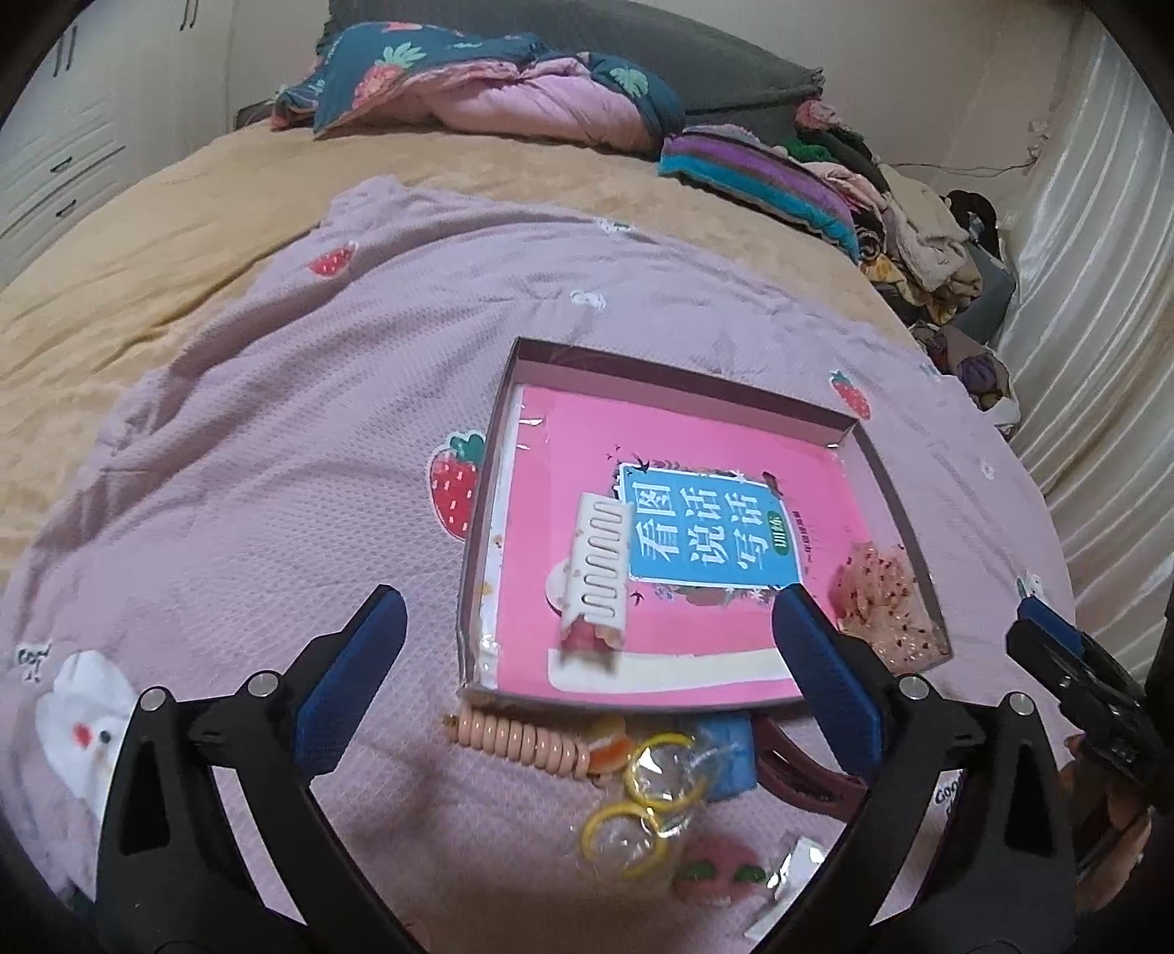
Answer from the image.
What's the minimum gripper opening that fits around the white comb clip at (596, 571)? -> 28 mm
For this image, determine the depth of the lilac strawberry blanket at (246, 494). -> 208 mm
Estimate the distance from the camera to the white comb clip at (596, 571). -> 198 mm
